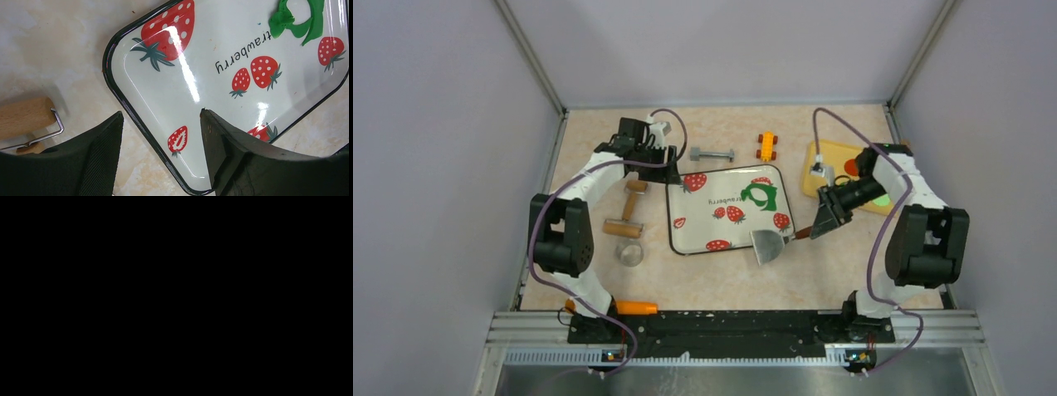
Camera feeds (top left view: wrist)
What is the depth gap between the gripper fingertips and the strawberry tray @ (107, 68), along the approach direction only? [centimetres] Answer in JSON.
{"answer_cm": 5.8}

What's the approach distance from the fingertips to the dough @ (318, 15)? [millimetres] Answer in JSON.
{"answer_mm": 182}

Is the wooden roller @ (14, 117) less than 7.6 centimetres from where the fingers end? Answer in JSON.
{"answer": false}

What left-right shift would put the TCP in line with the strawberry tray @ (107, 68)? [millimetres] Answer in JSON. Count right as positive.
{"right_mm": -57}

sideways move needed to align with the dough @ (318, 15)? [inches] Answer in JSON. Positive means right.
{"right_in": 8.9}

